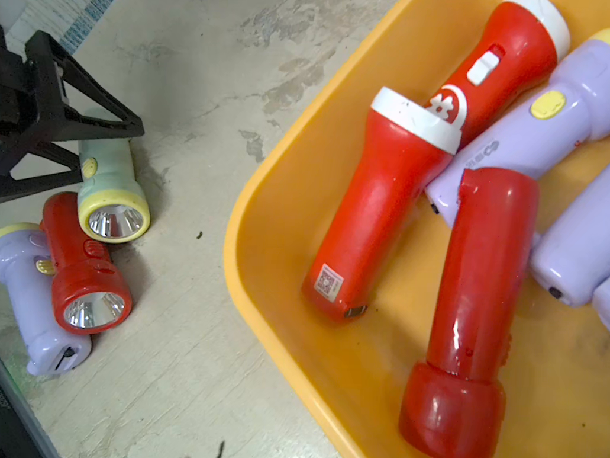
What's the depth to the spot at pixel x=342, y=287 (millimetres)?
218
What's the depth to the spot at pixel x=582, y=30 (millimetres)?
211
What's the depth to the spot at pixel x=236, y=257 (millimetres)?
210
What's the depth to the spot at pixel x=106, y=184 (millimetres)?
353
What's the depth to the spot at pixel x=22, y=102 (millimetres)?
300
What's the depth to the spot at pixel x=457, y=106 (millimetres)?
222
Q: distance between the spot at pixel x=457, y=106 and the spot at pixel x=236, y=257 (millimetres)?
144
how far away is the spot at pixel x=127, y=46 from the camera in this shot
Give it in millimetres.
499
